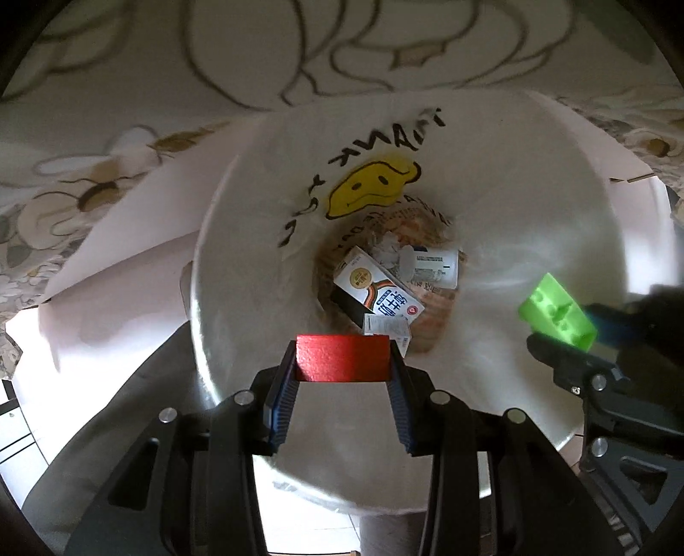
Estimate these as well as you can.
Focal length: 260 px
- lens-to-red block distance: 4.1 inches.
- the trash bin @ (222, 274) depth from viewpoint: 4.5 inches.
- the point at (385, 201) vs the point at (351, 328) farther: The point at (351, 328).
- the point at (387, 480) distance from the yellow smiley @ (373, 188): 9.5 inches.
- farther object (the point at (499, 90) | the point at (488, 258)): The point at (488, 258).
